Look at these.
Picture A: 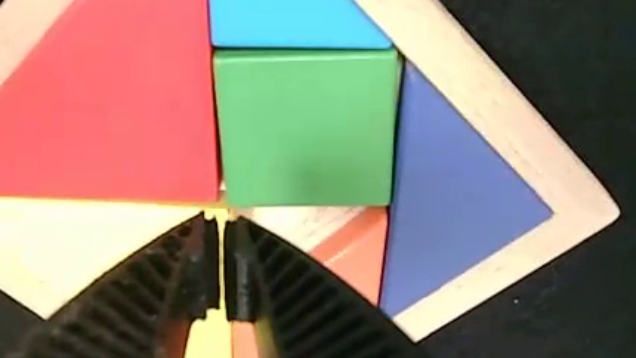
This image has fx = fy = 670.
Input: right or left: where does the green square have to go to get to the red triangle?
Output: left
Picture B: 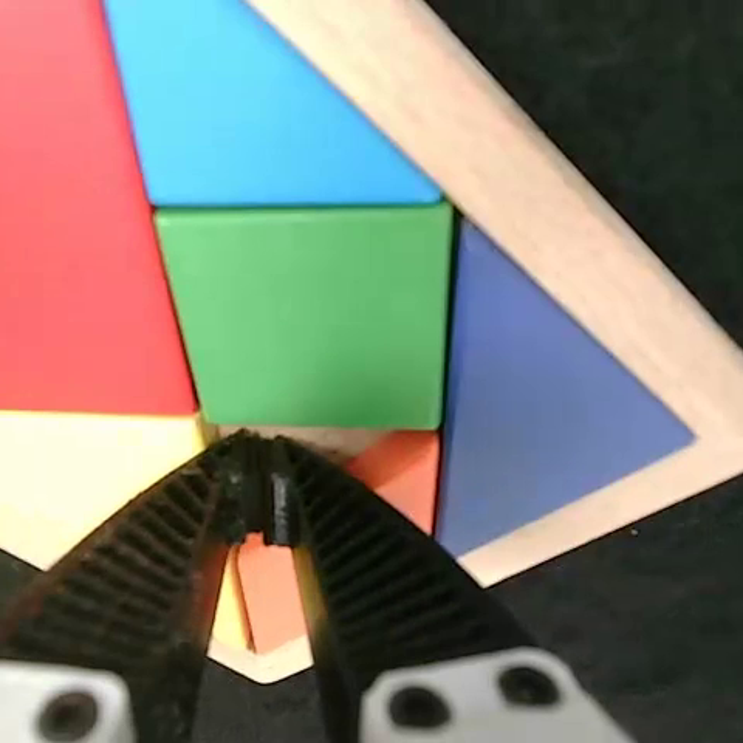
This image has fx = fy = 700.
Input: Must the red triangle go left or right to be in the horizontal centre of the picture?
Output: right
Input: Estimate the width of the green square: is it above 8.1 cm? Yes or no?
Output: no
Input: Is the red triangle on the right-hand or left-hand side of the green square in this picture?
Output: left
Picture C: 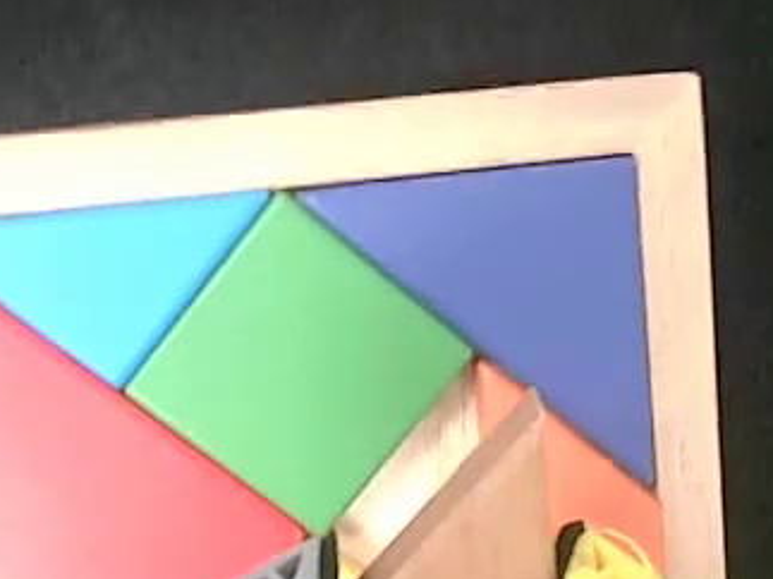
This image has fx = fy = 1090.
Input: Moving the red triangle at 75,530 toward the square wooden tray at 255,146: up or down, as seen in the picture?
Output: up
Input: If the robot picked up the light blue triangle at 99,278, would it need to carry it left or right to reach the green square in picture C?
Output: right
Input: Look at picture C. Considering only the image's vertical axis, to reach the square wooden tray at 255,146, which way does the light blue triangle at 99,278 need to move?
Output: up
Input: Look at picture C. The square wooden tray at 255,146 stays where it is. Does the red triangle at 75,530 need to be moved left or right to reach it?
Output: right
